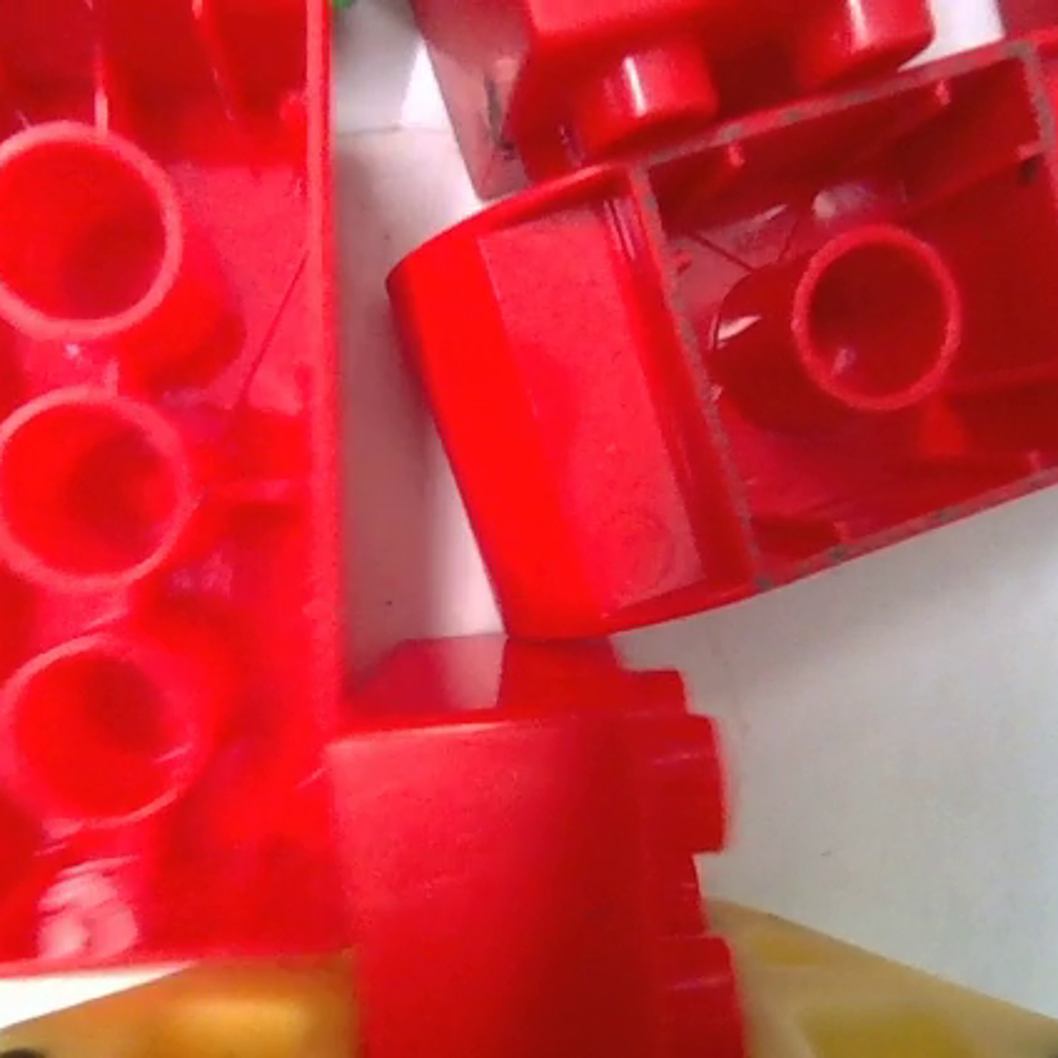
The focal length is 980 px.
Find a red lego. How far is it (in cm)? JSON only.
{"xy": [759, 350], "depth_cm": 7.4}
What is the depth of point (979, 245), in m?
0.077
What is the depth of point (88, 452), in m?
0.066
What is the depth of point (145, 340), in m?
0.064
